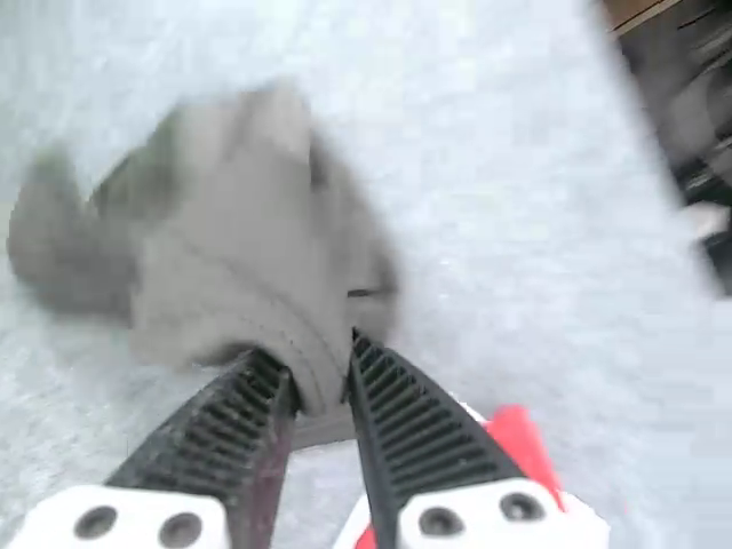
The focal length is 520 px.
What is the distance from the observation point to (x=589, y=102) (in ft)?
1.33

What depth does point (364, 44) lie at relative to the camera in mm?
345

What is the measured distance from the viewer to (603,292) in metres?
0.40

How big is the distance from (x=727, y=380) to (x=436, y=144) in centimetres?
32.1

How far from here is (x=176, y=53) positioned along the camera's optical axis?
0.31 metres

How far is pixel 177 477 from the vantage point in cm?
8.3

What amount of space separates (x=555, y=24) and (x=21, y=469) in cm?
45.4

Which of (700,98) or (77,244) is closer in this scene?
(77,244)

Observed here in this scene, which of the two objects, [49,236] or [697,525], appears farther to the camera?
[697,525]

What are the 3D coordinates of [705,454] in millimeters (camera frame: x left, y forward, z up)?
(-281, 422, -150)

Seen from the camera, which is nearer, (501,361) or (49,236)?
(49,236)

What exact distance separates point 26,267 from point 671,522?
48.2 cm

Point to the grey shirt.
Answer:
(219,264)

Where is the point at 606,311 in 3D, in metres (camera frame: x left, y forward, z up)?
(-0.188, 0.398, -0.032)

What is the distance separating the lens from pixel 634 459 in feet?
1.30

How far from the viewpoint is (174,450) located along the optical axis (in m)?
0.09

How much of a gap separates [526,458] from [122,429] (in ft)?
0.81

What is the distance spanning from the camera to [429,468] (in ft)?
0.29
